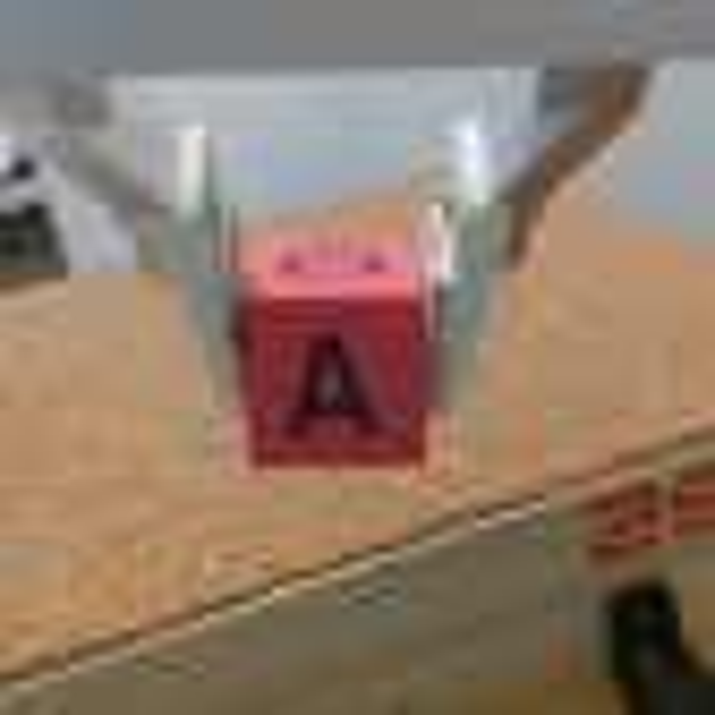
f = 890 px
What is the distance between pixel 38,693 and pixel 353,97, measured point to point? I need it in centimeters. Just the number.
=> 71.6
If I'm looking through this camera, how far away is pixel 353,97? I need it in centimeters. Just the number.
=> 87.7
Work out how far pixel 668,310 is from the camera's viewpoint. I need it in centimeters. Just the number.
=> 36.5
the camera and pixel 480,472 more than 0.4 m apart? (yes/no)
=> No.
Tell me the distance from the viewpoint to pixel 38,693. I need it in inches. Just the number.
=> 10.1
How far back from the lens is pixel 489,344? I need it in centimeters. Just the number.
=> 36.8
